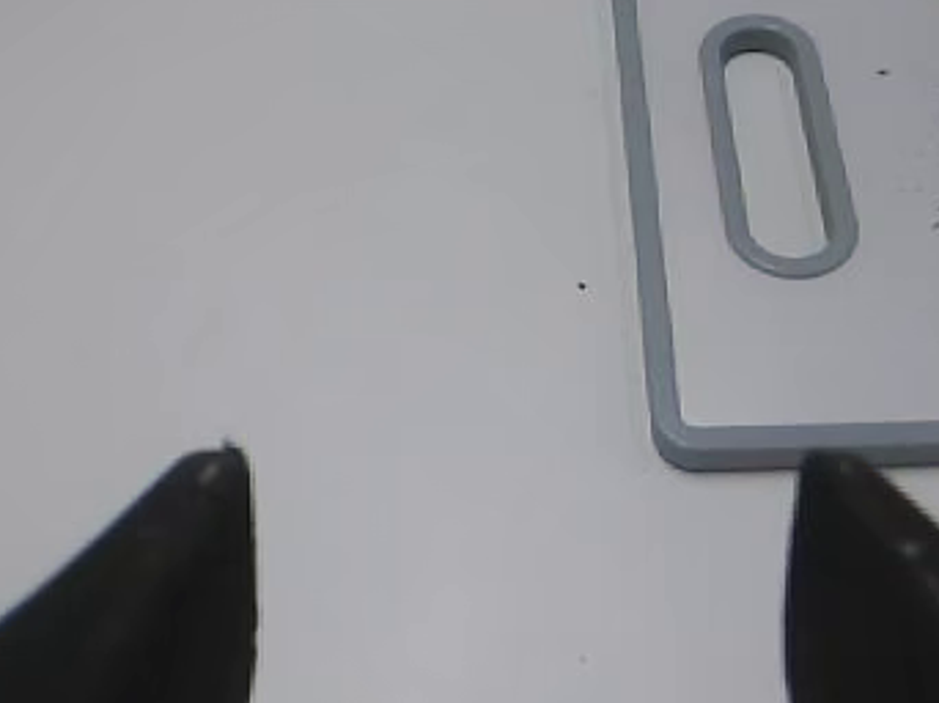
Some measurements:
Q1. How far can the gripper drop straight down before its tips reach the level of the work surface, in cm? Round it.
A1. 22 cm

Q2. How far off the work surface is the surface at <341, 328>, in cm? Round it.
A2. 0 cm

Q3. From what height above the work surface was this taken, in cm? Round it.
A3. 34 cm

